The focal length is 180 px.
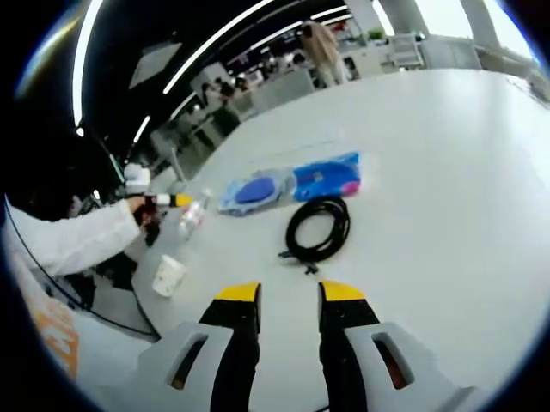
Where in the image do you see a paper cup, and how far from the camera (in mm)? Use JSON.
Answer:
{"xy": [168, 275], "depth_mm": 319}

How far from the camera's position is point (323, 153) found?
41.1 centimetres

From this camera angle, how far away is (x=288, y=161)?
463 millimetres

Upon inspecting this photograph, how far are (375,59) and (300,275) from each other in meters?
3.177

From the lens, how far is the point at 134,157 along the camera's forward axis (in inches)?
140.07

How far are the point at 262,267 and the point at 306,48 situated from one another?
287.2cm

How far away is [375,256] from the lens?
7.85 inches

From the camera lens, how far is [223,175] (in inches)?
24.71

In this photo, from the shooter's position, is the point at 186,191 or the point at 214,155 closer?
the point at 186,191

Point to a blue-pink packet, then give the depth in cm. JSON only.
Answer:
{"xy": [331, 178], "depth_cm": 32.3}

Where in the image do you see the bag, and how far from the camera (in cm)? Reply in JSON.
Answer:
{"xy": [256, 190], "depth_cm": 41.6}

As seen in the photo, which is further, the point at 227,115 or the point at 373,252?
the point at 227,115

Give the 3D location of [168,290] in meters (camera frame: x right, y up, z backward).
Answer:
(-0.265, -0.203, -0.313)

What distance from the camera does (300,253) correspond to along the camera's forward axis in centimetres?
24.0

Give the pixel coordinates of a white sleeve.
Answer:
[77,245]

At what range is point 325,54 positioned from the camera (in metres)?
1.856

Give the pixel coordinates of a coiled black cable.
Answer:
(316, 230)

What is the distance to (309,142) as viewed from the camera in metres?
0.478

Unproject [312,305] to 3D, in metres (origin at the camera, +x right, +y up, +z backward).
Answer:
(0.033, -0.129, -0.195)

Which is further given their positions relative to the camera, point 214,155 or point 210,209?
point 214,155

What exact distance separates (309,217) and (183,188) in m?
1.755

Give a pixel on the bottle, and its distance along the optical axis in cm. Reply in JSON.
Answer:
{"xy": [191, 216], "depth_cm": 44.6}

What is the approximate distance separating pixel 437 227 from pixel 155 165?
543.7 centimetres
